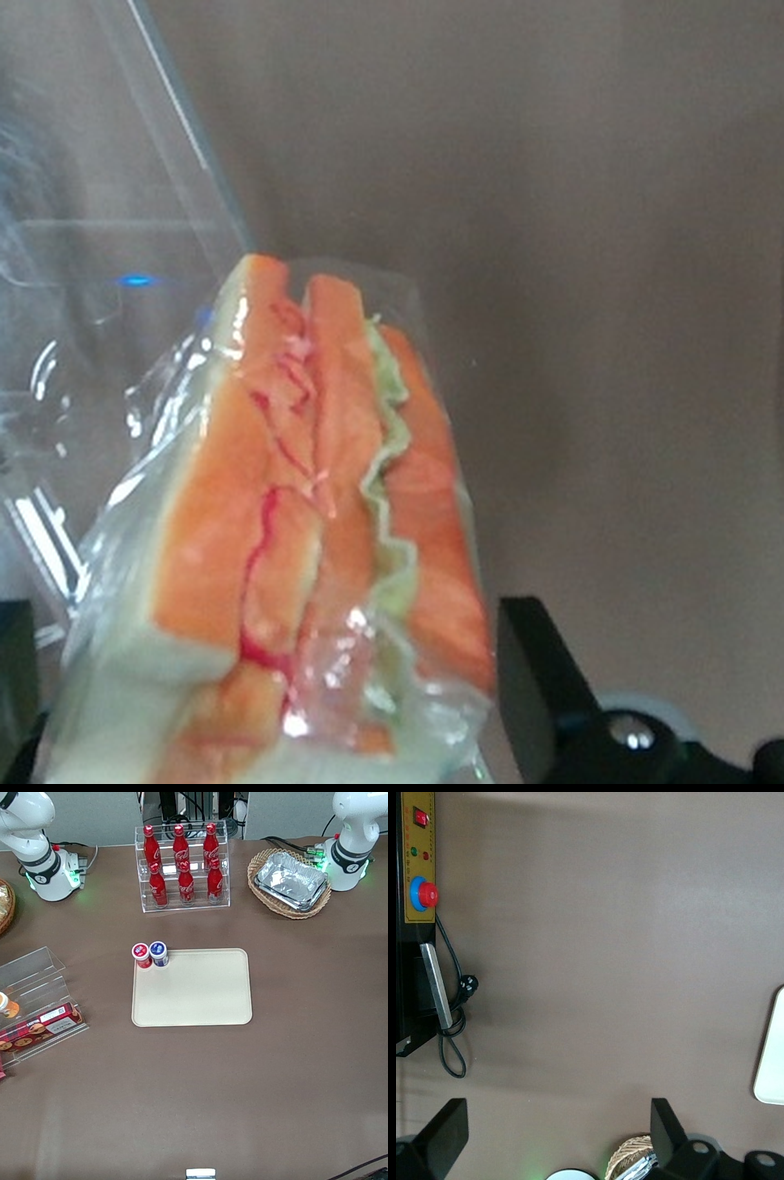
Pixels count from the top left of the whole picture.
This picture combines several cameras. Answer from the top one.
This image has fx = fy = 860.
If I want the fingers aimed exactly at the sandwich at x=306, y=563, how do I shift them without going forward? A rough figure will do. Reply in plain English.
Answer: The lateral and vertical move bringing the gripper in line with the sandwich at x=306, y=563 is 7 millimeters right and 27 millimeters up.
Could you estimate how far the sandwich at x=306, y=563 is from the camera? A rough figure will do. Reply in plain English.
Answer: The scene depth at the sandwich at x=306, y=563 is 111 millimeters.
